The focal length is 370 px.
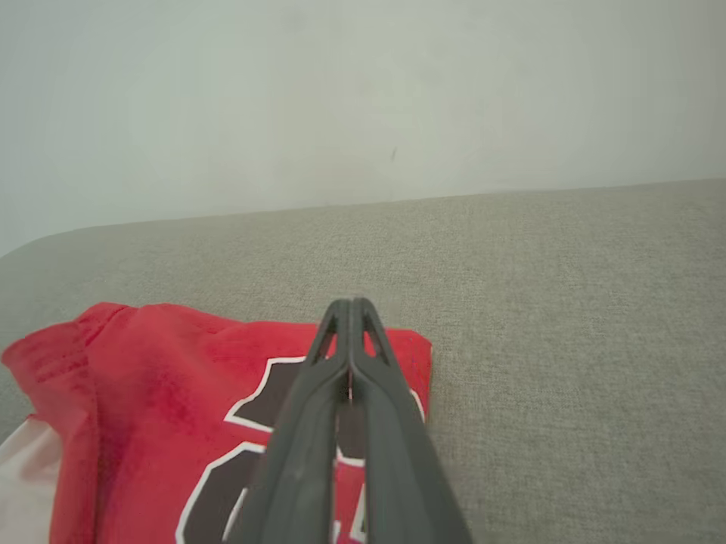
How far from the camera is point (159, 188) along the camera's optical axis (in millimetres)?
664

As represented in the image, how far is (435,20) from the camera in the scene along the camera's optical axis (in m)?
0.437

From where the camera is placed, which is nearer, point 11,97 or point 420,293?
point 420,293

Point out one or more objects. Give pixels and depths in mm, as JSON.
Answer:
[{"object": "garment", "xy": [144, 392], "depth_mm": 177}]

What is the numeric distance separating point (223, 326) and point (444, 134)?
1.304ft

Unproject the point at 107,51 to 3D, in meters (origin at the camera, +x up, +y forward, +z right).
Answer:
(0.322, 0.549, -0.372)

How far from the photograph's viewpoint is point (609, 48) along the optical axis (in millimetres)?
408

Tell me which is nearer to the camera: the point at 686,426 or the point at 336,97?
the point at 686,426

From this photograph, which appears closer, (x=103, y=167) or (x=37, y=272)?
(x=37, y=272)

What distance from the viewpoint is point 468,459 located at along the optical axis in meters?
0.150

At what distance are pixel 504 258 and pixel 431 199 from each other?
15.0 cm

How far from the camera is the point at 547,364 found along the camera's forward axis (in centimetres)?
18.0

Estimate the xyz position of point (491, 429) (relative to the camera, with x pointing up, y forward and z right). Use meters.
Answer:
(-0.070, 0.159, 0.056)

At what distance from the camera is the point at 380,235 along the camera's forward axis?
0.322 meters

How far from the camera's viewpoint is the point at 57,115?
0.630 m

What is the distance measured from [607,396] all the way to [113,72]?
0.723m

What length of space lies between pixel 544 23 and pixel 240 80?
382 millimetres

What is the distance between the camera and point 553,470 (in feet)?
0.459
